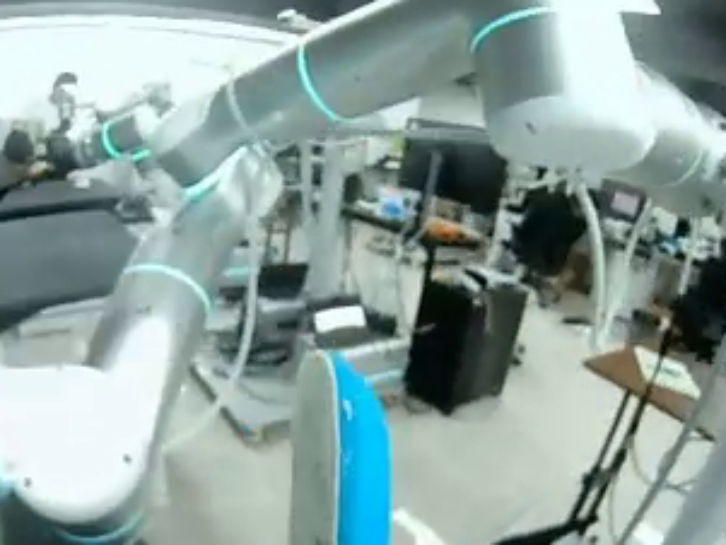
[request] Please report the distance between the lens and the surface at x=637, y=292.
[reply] 363.0 cm
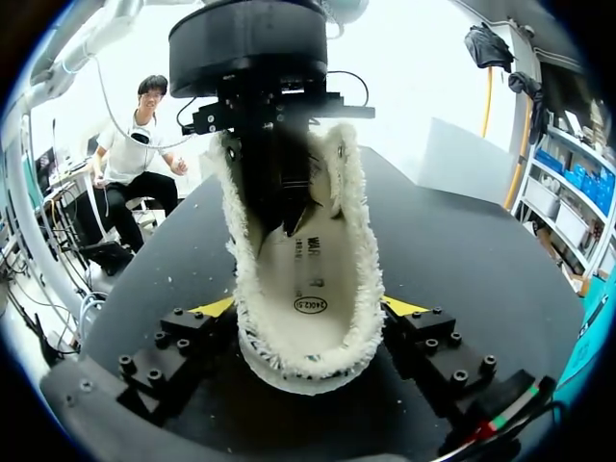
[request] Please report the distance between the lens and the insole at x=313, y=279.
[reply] 12.0 cm
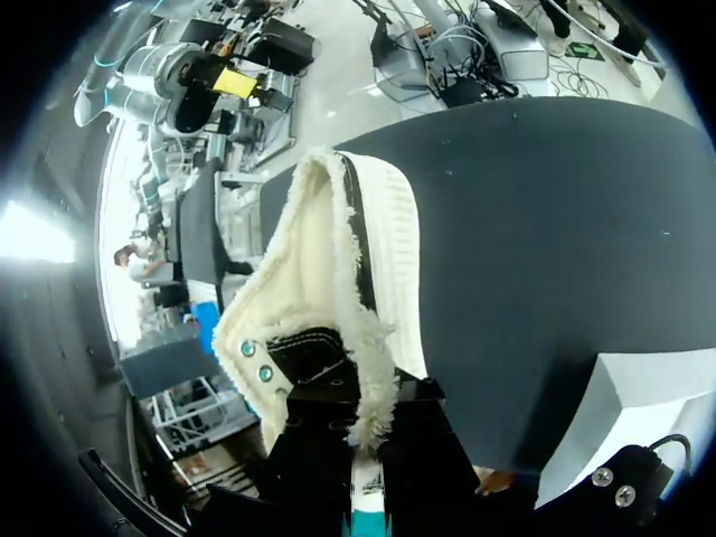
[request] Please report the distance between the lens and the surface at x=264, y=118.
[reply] 151.3 cm
